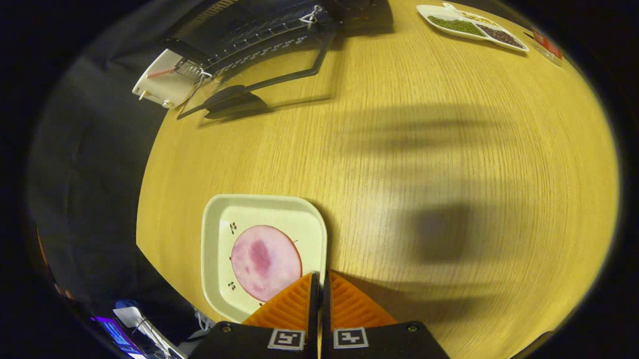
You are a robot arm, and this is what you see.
Which lies at a shorter distance from the camera: point (217, 180) or the cream square plate seen at (219, 246)?
For point (217, 180) versus the cream square plate seen at (219, 246), closer to the camera is the cream square plate seen at (219, 246).
Which lies at a shorter distance from the camera: the wooden table seen at (449, 153) or point (191, 275)?
For the wooden table seen at (449, 153) versus point (191, 275), closer to the camera is the wooden table seen at (449, 153).
Which lies at a shorter distance from the camera: point (190, 205) or point (441, 306)?
For point (190, 205) versus point (441, 306), closer to the camera is point (441, 306).
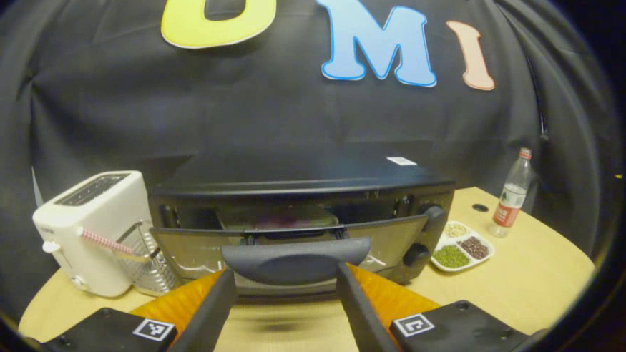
Which lies at a shorter distance from the camera: the white toaster seen at (96, 229) or the dark door handle seen at (295, 261)?
For the white toaster seen at (96, 229) versus the dark door handle seen at (295, 261), closer to the camera is the dark door handle.
Which lies at a shorter distance from the camera: point (421, 308) or point (382, 16)?
For point (421, 308) versus point (382, 16), closer to the camera is point (421, 308).
Which lies at a shorter distance from the camera: point (433, 237) or point (125, 90)?
For point (433, 237) versus point (125, 90), closer to the camera is point (433, 237).
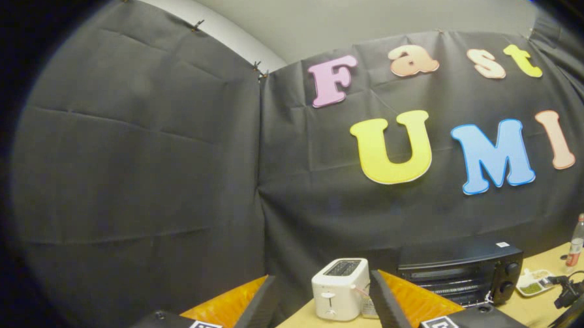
Which lies at a shorter distance from the camera: the white toaster seen at (341, 288) or point (422, 195)?
For the white toaster seen at (341, 288) versus point (422, 195), closer to the camera is the white toaster seen at (341, 288).
Which lies at a shorter distance from the camera: the oven seen at (461, 267) or point (414, 251)?
For the oven seen at (461, 267) versus point (414, 251), closer to the camera is the oven seen at (461, 267).
Which lies at a shorter distance from the camera: point (255, 156) or point (431, 128)?
For point (255, 156) versus point (431, 128), closer to the camera is point (431, 128).
